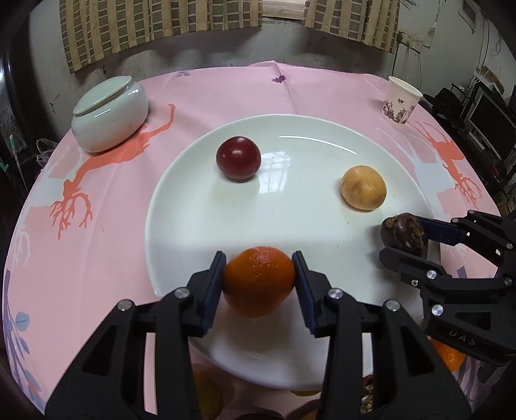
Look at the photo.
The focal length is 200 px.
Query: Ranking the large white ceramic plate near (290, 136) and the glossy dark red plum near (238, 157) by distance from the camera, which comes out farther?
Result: The large white ceramic plate.
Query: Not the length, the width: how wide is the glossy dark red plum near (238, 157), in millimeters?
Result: 39 mm.
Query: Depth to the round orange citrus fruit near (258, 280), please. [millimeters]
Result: 93 mm.
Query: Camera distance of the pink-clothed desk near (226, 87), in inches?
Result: 12.2 in.
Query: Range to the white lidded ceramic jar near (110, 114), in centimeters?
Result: 19.0 cm.
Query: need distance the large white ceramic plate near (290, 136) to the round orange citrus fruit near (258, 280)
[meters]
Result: 0.173 m.
